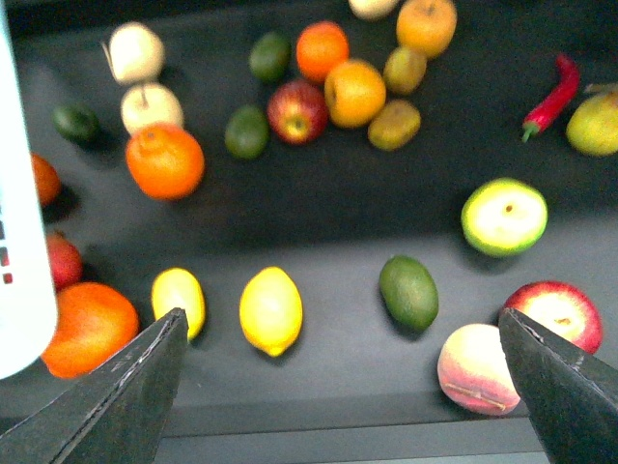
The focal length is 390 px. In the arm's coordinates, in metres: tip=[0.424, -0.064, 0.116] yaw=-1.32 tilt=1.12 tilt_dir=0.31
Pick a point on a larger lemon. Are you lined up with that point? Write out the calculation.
Larger lemon: pixel (270, 309)
Spot straight below the gripper: (354, 449)
Offset right in the image ≈ -0.077 m
Offset up in the image ≈ 0.119 m
Image right, in the arm's axes = (cos(yaw), sin(yaw)) = (cos(-1.32), sin(-1.32)) = (0.248, -0.969)
Image up, in the arm's axes = (-sin(yaw), cos(yaw)) = (0.969, 0.248)
Move = offset right · image right + offset up · image up = -0.077 · (0.248, -0.969) + 0.119 · (0.969, 0.248) = (0.096, 0.104) m
New position = tip + move = (0.424, -0.064) + (0.096, 0.104) = (0.520, 0.040) m
Distance to move = √(0.096² + 0.104²) = 0.142 m
Lined up (within 0.02 m)? 0.142 ≥ 0.02, so no
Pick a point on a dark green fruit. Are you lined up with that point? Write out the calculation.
Dark green fruit: pixel (408, 289)
Spot straight below the gripper: (354, 449)
Offset right in the image ≈ 0.064 m
Offset up in the image ≈ 0.140 m
Image right, in the arm's axes = (cos(yaw), sin(yaw)) = (cos(-1.32), sin(-1.32)) = (0.248, -0.969)
Image up, in the arm's axes = (-sin(yaw), cos(yaw)) = (0.969, 0.248)
Move = offset right · image right + offset up · image up = 0.064 · (0.248, -0.969) + 0.140 · (0.969, 0.248) = (0.152, -0.027) m
New position = tip + move = (0.424, -0.064) + (0.152, -0.027) = (0.576, -0.091) m
Distance to move = √(0.152² + (-0.027)²) = 0.154 m
Lined up (within 0.02 m)? 0.154 ≥ 0.02, so no
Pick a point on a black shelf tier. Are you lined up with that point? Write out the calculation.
Black shelf tier: pixel (339, 223)
Spot straight below the gripper: (354, 449)
Offset right in the image ≈ -0.005 m
Offset up in the image ≈ 0.249 m
Image right, in the arm's axes = (cos(yaw), sin(yaw)) = (cos(-1.32), sin(-1.32)) = (0.248, -0.969)
Image up, in the arm's axes = (-sin(yaw), cos(yaw)) = (0.969, 0.248)
Move = offset right · image right + offset up · image up = -0.005 · (0.248, -0.969) + 0.249 · (0.969, 0.248) = (0.240, 0.067) m
New position = tip + move = (0.424, -0.064) + (0.240, 0.067) = (0.664, 0.003) m
Distance to move = √(0.240² + 0.067²) = 0.249 m
Lined up (within 0.02 m)? 0.249 ≥ 0.02, so no
